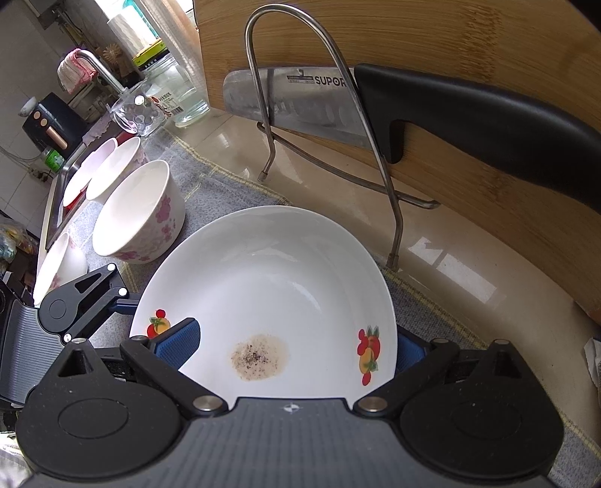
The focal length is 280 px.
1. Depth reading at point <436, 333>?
5.5 inches.
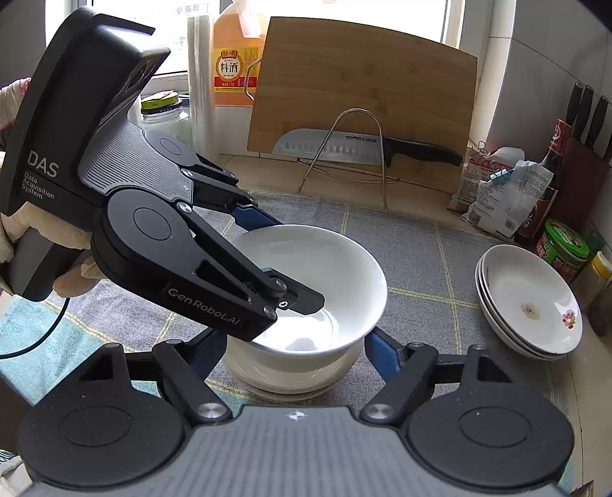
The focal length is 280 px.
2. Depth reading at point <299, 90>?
15.0 inches.
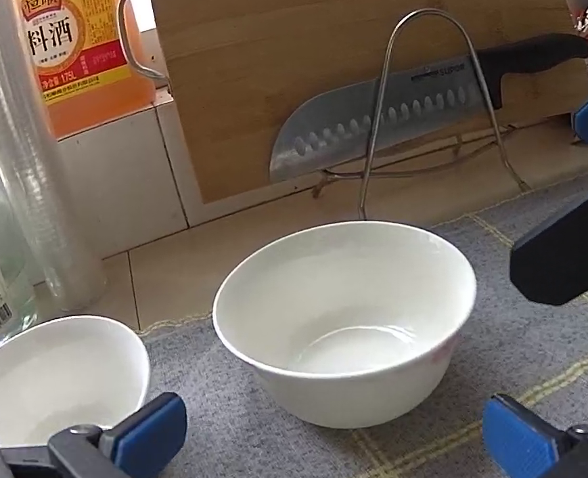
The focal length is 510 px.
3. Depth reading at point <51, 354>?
8.6 inches.
